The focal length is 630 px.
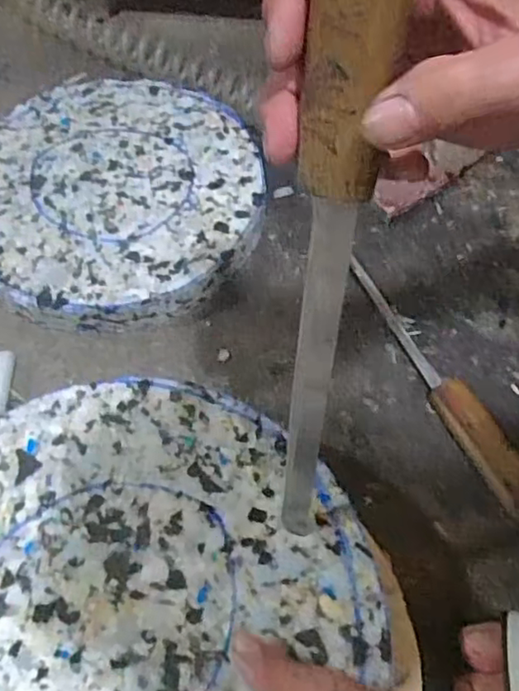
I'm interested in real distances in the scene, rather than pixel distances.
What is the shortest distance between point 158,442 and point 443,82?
11.79 inches

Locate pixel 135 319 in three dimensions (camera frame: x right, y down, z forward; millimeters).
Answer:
(-114, -24, 571)

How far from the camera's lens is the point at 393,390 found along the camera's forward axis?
0.554 metres

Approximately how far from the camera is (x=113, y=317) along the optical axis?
0.564 meters

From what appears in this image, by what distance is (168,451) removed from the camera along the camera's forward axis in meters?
0.421

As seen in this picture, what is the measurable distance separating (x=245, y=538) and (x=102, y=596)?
0.091 meters

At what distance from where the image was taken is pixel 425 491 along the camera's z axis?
1.667ft

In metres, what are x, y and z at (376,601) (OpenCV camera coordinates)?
(0.068, 0.149, 0.375)

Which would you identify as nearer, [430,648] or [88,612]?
[88,612]

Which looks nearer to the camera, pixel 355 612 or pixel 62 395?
pixel 355 612

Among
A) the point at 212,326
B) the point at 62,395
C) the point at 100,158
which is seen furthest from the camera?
the point at 100,158

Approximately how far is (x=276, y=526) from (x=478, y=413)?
22.9 centimetres

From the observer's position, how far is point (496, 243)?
0.635 meters

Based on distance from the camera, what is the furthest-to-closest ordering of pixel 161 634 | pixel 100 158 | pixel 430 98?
1. pixel 100 158
2. pixel 161 634
3. pixel 430 98

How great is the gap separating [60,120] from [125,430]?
0.407 m

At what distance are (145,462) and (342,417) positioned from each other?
19.1 centimetres

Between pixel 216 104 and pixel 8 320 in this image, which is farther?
pixel 216 104

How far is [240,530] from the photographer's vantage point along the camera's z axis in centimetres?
39.5

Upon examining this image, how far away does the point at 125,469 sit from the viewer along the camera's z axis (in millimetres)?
415

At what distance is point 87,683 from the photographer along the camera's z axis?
0.352 m

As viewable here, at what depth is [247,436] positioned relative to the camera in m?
0.427

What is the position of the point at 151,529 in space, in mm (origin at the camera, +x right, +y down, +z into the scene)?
(-68, 115, 395)

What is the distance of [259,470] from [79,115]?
469 mm
